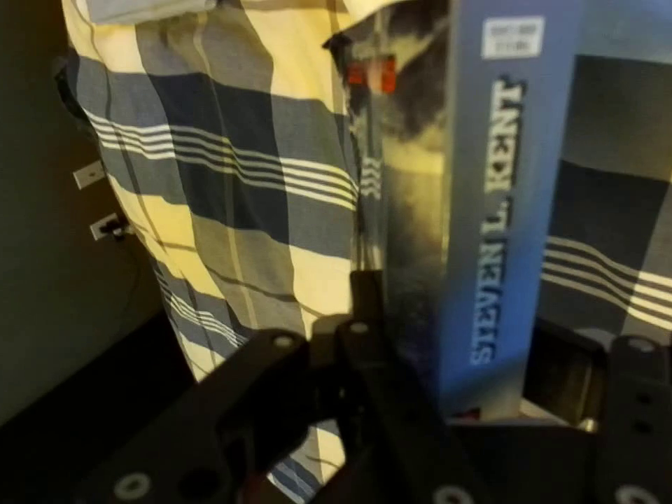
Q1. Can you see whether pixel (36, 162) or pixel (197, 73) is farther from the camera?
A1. pixel (36, 162)

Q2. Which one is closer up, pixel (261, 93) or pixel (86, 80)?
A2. pixel (261, 93)

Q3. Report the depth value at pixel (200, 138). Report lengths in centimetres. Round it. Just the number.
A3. 53

